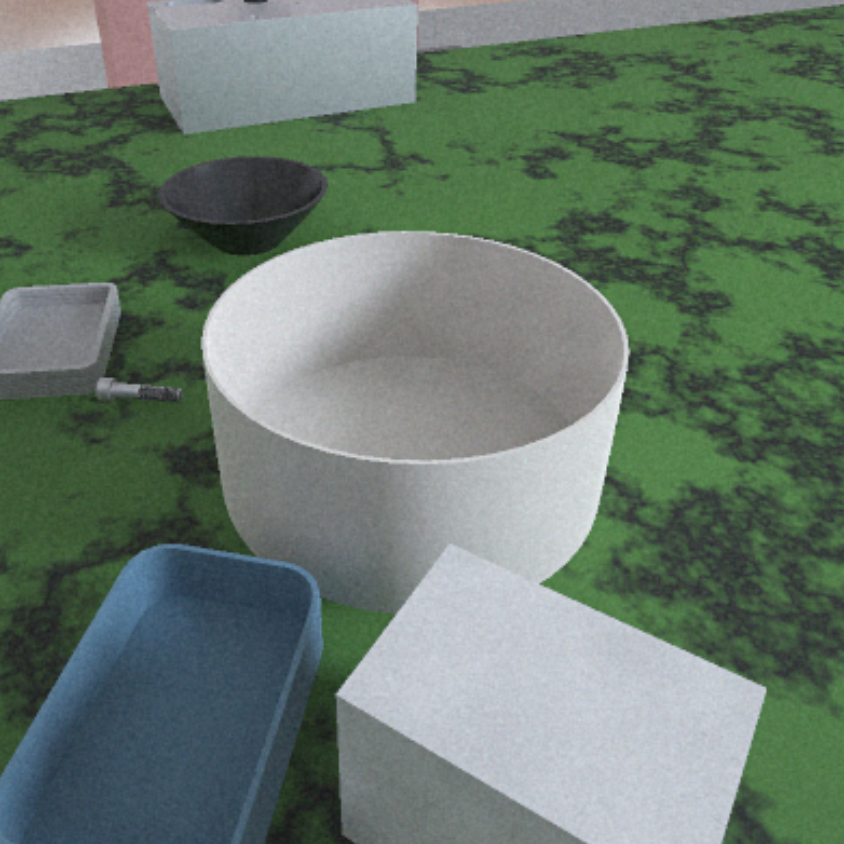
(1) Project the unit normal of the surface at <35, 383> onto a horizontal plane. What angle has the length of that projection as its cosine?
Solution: 2°
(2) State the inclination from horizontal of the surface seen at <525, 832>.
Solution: 90°
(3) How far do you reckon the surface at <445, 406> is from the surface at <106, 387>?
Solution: 0.133 metres
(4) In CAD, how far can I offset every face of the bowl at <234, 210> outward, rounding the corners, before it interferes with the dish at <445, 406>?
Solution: 0.086 metres
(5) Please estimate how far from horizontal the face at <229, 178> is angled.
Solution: 51°
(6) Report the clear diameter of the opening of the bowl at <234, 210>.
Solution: 0.081 metres
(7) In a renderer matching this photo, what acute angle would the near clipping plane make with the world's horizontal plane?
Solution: 51°
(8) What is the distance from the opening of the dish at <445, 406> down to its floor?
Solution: 0.057 metres
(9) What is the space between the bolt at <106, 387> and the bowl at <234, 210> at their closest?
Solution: 0.101 metres
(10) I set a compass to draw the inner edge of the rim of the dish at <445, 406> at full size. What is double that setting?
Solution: 0.132 metres
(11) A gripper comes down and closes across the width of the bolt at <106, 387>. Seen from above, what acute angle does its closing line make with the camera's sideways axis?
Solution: 86°
